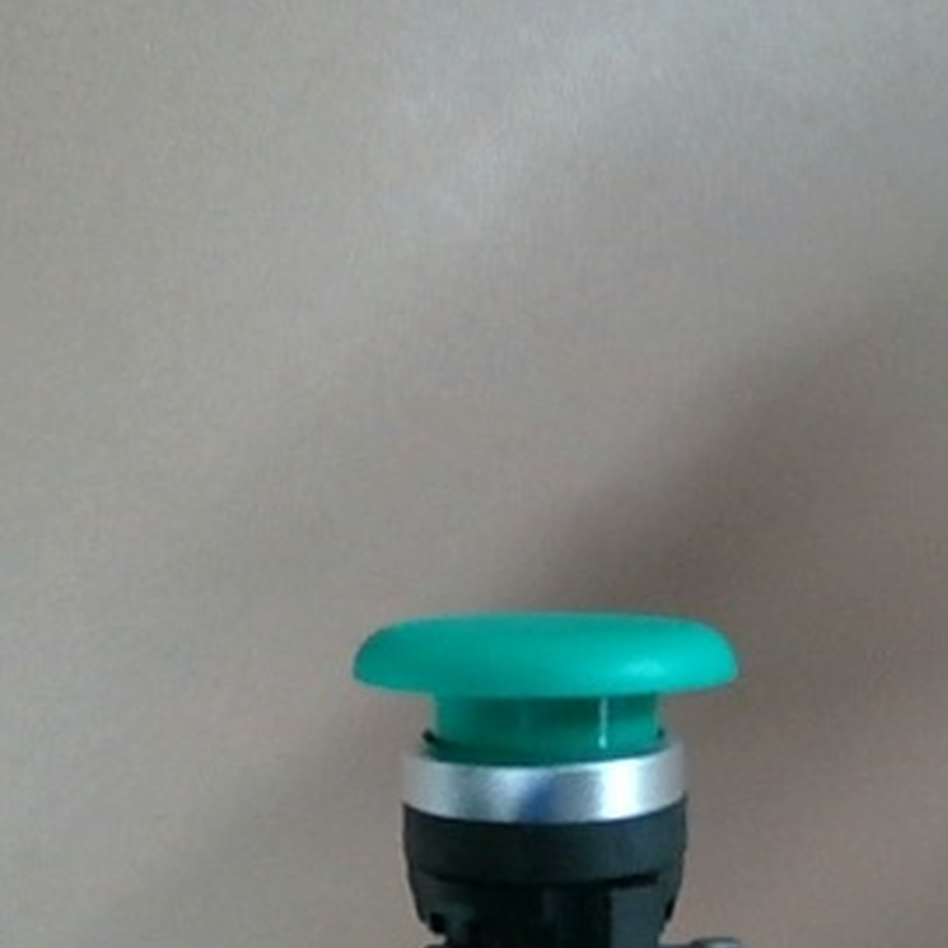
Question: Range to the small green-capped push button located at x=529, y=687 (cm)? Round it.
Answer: 13 centimetres

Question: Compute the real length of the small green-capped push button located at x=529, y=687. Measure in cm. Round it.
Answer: 3 centimetres

